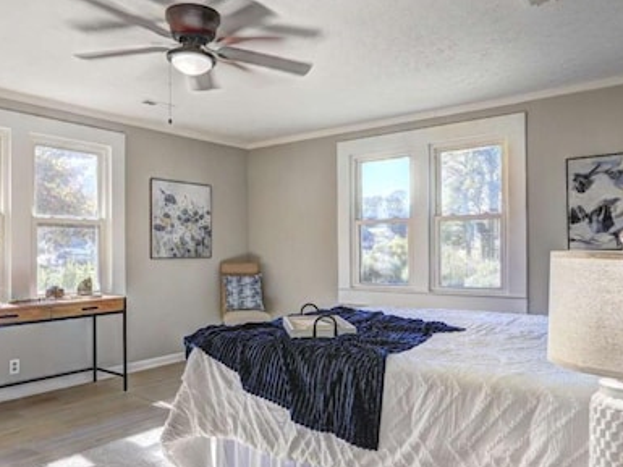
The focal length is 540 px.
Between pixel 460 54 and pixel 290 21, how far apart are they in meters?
1.24

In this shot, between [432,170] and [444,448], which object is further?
[432,170]

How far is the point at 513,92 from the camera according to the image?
451 centimetres

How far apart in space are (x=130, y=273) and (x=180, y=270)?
1.99 ft

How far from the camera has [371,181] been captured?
564cm

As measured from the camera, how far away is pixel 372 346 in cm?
230

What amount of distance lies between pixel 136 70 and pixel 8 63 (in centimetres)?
84

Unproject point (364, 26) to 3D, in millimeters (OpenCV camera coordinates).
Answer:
(307, -1196, 3119)

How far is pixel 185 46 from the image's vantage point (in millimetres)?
2771

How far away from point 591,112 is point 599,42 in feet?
3.25

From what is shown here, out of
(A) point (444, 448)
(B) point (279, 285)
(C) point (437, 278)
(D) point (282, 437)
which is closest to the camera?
(A) point (444, 448)

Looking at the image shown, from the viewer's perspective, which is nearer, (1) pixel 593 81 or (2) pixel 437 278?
(1) pixel 593 81

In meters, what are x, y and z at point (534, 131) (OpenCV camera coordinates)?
(1.88, -0.86, 4.58)

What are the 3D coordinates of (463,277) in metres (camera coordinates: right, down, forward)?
(1.39, 0.40, 4.99)

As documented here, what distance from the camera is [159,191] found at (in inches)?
220

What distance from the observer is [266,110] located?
5.05 m

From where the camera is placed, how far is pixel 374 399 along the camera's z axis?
80.2 inches

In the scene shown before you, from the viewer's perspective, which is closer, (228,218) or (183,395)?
(183,395)

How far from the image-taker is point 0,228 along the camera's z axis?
14.4 feet

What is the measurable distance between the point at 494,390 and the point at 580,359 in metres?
0.76

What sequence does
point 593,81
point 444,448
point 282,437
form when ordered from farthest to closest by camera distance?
point 593,81, point 282,437, point 444,448

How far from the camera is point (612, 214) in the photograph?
418cm

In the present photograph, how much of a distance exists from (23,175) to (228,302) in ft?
8.28
